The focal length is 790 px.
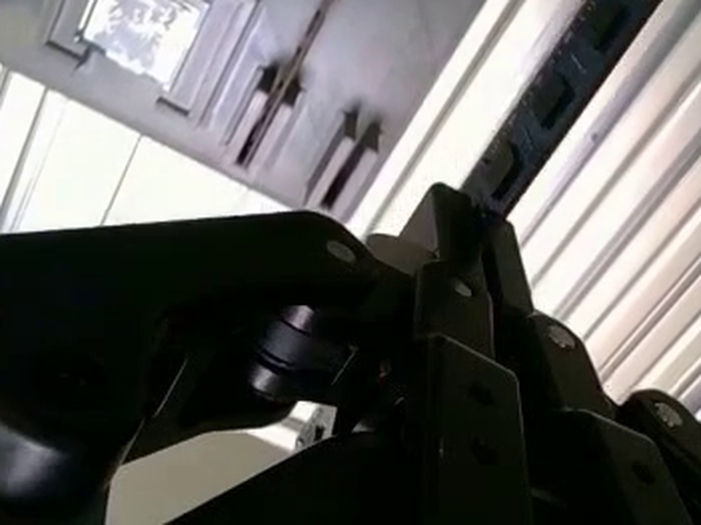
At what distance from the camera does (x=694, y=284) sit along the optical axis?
0.353 metres

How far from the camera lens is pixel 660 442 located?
4.26 inches

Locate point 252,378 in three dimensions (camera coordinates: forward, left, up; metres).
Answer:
(0.105, 0.013, -0.015)

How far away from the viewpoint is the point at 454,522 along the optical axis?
0.070 metres

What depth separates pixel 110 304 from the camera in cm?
8.3

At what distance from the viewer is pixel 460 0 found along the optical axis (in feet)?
0.959

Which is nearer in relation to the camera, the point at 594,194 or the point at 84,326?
the point at 84,326

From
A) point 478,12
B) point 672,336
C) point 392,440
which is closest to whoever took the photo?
point 392,440

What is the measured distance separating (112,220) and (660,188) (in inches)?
9.31

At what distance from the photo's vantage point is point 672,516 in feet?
0.274

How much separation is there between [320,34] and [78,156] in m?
0.114

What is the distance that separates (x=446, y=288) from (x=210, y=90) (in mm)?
210

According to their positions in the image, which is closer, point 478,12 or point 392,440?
point 392,440

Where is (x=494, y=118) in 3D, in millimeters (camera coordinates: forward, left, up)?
(319, -59, 59)

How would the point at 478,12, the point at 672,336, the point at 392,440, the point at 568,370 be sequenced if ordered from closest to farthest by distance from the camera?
the point at 392,440, the point at 568,370, the point at 478,12, the point at 672,336

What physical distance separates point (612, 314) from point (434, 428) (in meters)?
0.304

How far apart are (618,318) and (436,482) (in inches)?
12.33

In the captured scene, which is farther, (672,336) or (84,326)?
(672,336)

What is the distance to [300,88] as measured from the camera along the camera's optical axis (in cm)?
30.9

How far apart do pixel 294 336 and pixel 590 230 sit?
0.264 meters

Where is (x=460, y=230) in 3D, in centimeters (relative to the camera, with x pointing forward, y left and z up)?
(14.2, -2.0, 0.6)

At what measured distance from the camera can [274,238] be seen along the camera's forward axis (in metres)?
0.107

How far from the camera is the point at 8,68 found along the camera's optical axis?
312 millimetres
